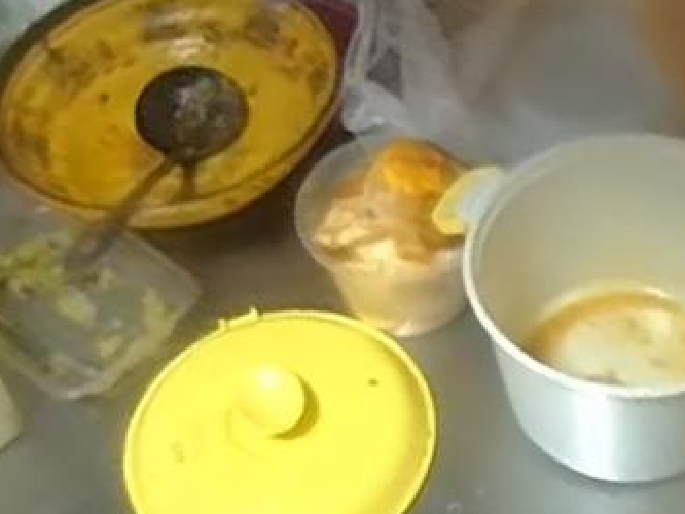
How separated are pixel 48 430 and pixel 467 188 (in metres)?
0.294

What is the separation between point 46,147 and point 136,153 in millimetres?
70

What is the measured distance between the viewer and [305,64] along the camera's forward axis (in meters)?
0.930

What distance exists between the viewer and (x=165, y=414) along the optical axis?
2.633ft

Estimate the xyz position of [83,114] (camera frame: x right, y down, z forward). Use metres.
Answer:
(-0.183, -0.102, 0.958)

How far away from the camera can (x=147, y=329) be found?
0.856m

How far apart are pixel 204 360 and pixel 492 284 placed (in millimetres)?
184

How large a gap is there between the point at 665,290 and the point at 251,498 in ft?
0.900

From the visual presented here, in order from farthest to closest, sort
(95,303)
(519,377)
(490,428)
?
(95,303)
(490,428)
(519,377)

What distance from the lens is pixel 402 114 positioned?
2.841 ft

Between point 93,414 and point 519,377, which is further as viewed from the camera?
point 93,414

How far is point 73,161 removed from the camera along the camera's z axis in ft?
3.067

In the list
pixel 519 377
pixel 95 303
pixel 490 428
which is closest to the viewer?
pixel 519 377

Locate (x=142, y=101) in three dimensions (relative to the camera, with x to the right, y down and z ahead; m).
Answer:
(-0.143, -0.112, 0.966)

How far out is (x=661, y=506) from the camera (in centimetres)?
72.3

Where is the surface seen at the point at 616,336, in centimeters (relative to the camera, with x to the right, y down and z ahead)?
(16.8, 4.9, 80.5)

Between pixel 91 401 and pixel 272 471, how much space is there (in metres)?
0.130

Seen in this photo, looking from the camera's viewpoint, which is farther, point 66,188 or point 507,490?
point 66,188

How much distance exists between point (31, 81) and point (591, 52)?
15.52 inches

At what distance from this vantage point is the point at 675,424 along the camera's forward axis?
70.4 cm

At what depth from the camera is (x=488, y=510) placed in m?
0.751

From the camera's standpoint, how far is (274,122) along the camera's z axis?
3.097ft

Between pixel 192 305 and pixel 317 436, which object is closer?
pixel 317 436
